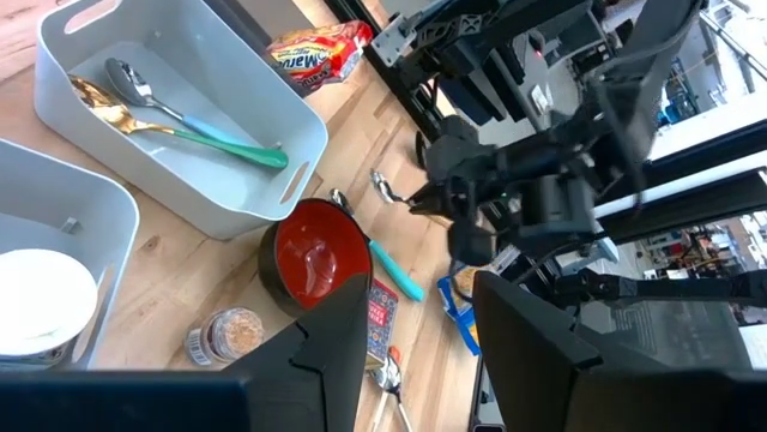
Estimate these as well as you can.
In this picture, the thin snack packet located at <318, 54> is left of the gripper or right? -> Easy: left.
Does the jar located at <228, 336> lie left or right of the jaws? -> Going by the photo, left.
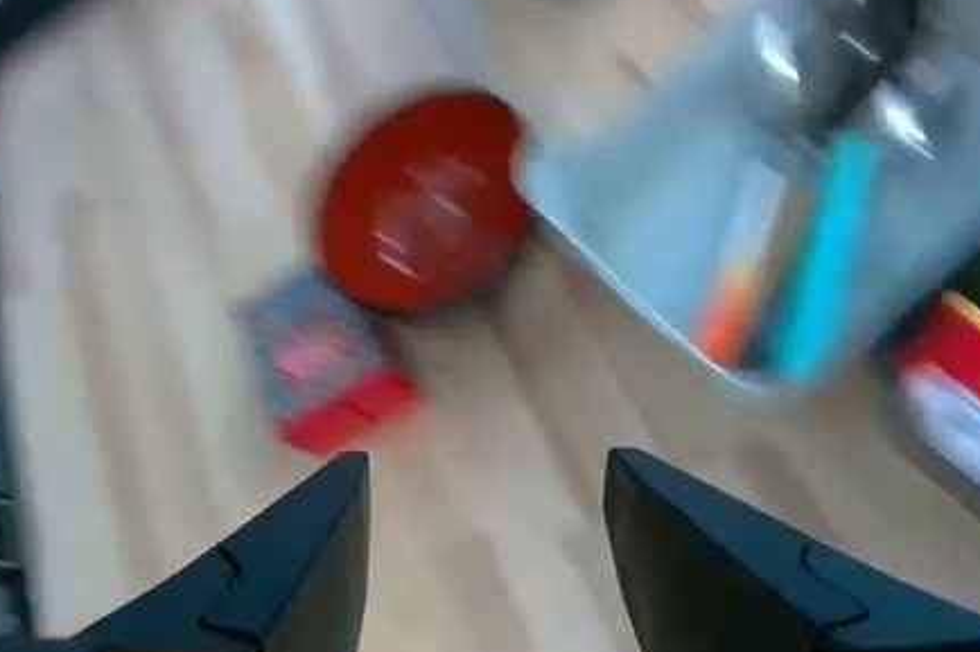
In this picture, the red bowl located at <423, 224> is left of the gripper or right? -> Easy: left.
